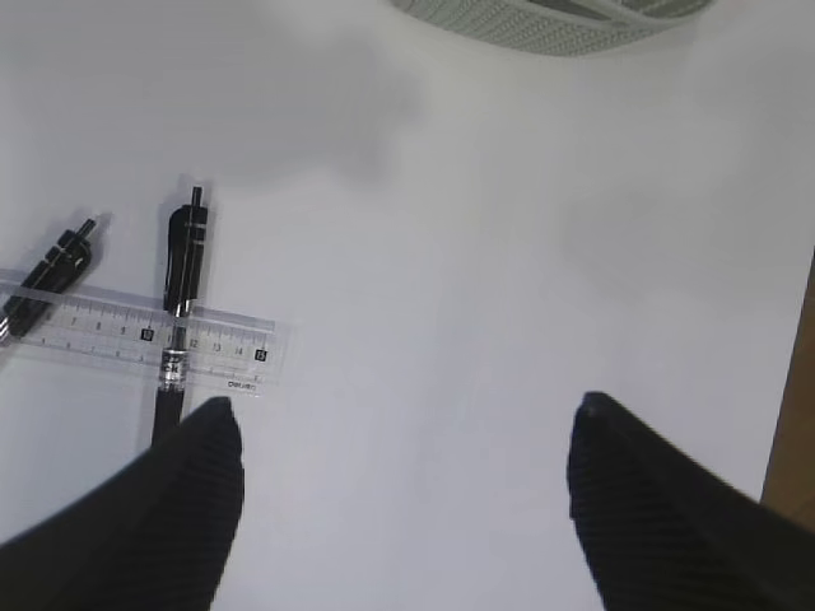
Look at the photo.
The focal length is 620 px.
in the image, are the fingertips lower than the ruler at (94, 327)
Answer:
Yes.
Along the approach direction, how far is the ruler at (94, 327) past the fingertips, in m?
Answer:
Estimated 0.15 m.
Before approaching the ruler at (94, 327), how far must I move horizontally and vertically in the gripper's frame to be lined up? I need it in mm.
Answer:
Shift 134 mm left and 60 mm down.
